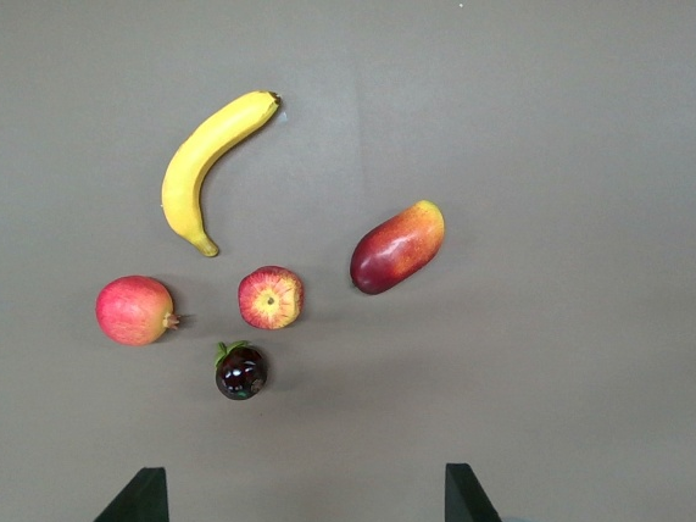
Q: In top-left-origin pixel coordinates, is the y of the small dark fruit at (241, 365) minus the y of the red-and-yellow mango-like fruit at (399, 246) negative or positive?
a: negative
b: positive
A: b
Q: To help someone find the pink-red round fruit at (133, 310), should I tell them to look left of the banana in the image?
a: yes
b: no
A: a
Q: Turning the photo 90 degrees so its right edge becomes the bottom, would the pink-red round fruit at (133, 310) be above or below the gripper?
a: below
b: above
A: b
Q: Which side of the small dark fruit at (241, 365) do I nudge, left or right, so it ends up closer to the middle of the image?
a: right
b: left
A: b
Q: Which one, the red-and-yellow mango-like fruit at (399, 246) or the banana, is not the leftmost of the two?
a: the red-and-yellow mango-like fruit
b: the banana
A: a
Q: Sweeping your eyes left to right across the picture, which one do you see second, the red-and-yellow mango-like fruit at (399, 246) or the small dark fruit at (241, 365)?
a: the red-and-yellow mango-like fruit
b: the small dark fruit
A: a
